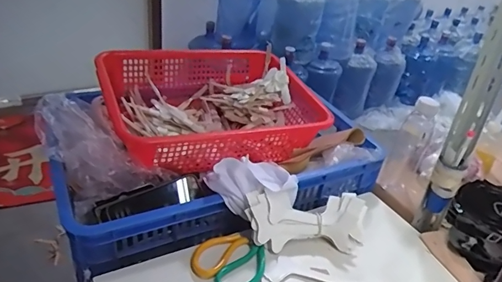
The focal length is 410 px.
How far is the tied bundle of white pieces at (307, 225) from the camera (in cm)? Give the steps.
Opposite edges: (245, 211), (364, 216)
Real size ≈ 19.3 cm
Size in pixels = √((364 - 245)² + (216 - 211)²) = 119 px
Distance = focal length × real size / size in pixels = 410 × 19.3 / 119 = 66.5 cm
